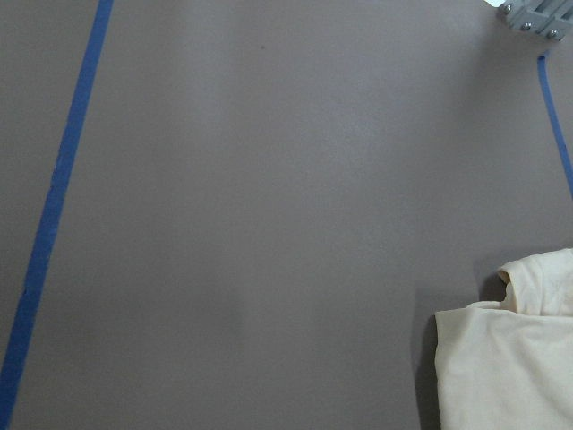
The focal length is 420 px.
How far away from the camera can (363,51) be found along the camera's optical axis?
0.35m

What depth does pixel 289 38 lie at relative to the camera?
0.34m

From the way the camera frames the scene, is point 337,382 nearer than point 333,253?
Yes

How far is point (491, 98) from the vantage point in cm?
37.3

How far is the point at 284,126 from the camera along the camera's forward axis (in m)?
0.30

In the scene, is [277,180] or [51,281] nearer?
[51,281]

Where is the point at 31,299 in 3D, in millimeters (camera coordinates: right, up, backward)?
(-136, -44, -222)

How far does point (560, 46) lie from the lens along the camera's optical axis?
430 mm

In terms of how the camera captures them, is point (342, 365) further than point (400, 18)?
No

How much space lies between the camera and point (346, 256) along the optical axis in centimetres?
27.9

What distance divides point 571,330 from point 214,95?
30.4 centimetres

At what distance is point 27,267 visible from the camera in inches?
8.94

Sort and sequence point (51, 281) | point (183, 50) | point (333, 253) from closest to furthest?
point (51, 281), point (333, 253), point (183, 50)

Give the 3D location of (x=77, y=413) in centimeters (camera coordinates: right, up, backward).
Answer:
(-10.5, -9.8, -20.8)

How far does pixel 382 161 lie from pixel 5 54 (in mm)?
268

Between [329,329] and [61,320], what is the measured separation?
0.497 feet

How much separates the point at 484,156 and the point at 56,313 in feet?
1.08

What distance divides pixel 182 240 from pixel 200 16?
0.18 metres

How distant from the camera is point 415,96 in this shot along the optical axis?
35.0 centimetres

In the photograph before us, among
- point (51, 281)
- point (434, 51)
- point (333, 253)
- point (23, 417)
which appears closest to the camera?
point (23, 417)

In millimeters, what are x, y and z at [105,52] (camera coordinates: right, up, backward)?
(-126, 115, -289)

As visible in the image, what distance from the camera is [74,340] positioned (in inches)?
8.66
